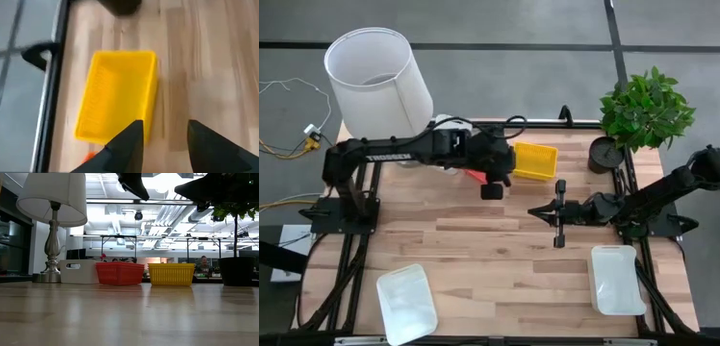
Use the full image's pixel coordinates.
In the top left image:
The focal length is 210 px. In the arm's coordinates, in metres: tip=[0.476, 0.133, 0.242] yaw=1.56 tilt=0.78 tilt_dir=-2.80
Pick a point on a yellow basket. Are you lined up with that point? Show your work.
Yellow basket: pixel (117, 95)
Going straight down, the gripper lands at: (207, 161)
Error right in the picture ≈ -0.150 m
Error up in the picture ≈ 0.120 m
Picture right, in the arm's axes = (cos(yaw), sin(yaw)) = (cos(1.56), sin(1.56)) = (0.011, 1.000)
Picture up, in the arm's axes = (-sin(yaw), cos(yaw)) = (-1.000, 0.011)
Move = error right · picture right + error up · picture up = -0.150 · (0.011, 1.000) + 0.120 · (-1.000, 0.011) = (-0.122, -0.149) m
Target = tip + move = (0.476, 0.133) + (-0.122, -0.149) = (0.354, -0.016) m
Distance to move = √((-0.122)² + (-0.149)²) = 0.193 m
Lined up (within 0.02 m)? 0.193 ≥ 0.02, so no
